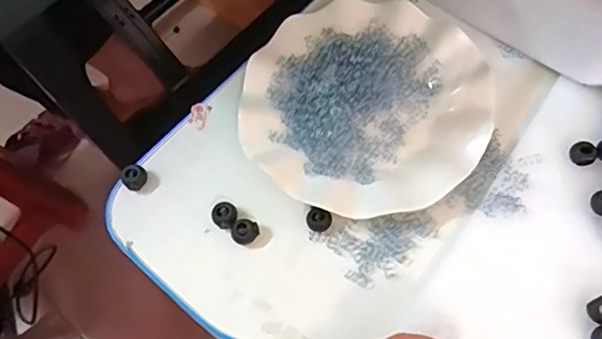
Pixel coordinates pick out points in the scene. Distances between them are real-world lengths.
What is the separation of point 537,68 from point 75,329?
3.274ft

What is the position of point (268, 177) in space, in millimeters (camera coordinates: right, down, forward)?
(-23, 5, 376)

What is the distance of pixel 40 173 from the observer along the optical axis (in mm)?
1160

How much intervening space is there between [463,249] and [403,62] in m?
0.16

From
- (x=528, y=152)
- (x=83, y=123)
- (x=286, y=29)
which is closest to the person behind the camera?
(x=528, y=152)

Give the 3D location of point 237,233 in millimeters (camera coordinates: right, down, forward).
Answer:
(-44, 45, 372)

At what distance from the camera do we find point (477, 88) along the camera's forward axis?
39.1 centimetres

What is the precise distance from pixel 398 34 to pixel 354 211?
0.16 metres

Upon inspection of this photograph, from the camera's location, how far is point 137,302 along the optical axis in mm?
1116

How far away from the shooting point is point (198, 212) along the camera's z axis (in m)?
0.39

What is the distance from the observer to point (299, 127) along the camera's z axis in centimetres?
39.5

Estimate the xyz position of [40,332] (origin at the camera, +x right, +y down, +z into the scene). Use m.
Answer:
(-0.494, 0.311, 1.042)

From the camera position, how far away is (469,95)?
39.3cm

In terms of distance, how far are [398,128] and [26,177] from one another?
985 millimetres

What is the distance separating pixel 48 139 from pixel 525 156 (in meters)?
1.08

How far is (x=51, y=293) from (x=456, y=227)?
93.5cm

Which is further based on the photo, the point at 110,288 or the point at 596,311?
the point at 110,288

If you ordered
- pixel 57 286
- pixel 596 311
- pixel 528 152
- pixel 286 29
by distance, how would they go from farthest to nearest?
pixel 57 286 > pixel 286 29 > pixel 528 152 > pixel 596 311

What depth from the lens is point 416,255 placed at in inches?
14.18

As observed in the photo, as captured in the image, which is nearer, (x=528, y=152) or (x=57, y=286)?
(x=528, y=152)

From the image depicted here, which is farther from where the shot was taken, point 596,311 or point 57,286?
point 57,286

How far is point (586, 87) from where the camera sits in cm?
39.6

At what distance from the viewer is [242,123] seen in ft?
1.28
